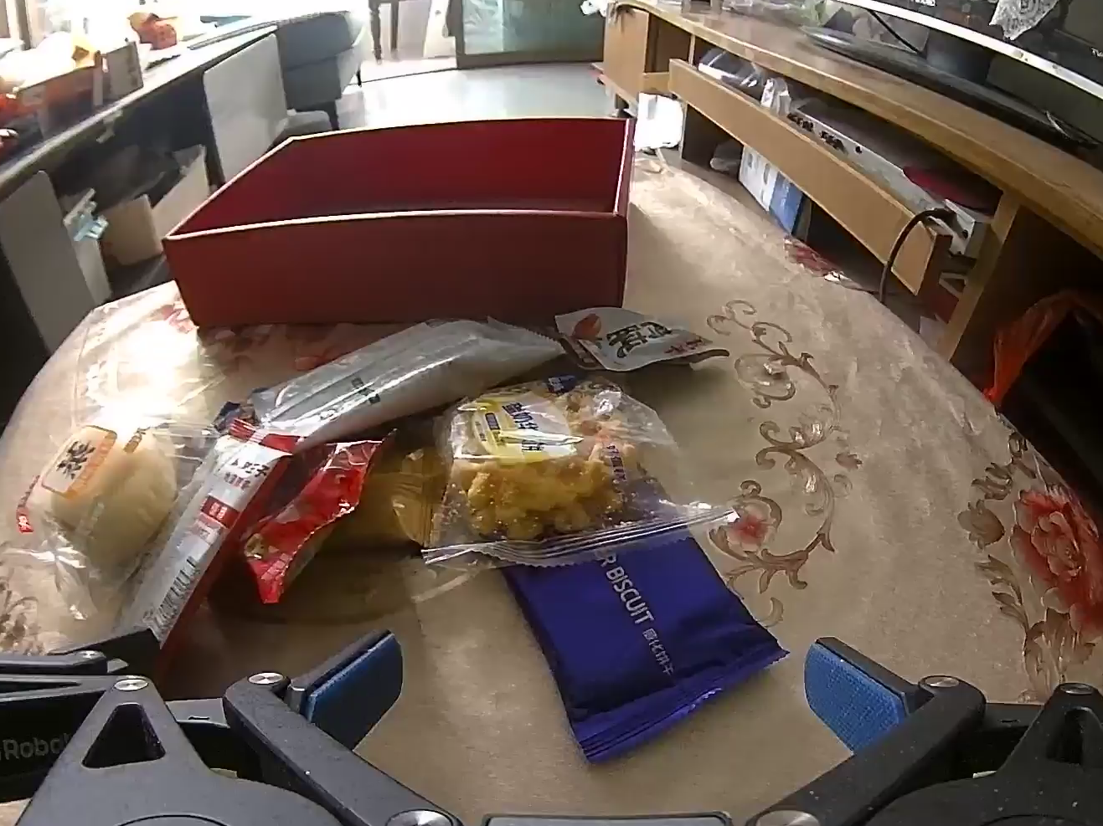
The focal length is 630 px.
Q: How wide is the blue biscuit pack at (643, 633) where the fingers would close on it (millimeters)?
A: 66 mm
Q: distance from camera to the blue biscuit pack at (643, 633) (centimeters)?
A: 20.3 cm
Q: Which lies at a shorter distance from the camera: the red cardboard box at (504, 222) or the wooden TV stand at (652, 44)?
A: the red cardboard box
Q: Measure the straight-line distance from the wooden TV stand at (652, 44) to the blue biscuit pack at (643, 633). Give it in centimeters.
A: 132.4 cm
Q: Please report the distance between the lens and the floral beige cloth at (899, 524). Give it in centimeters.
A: 24.9 cm
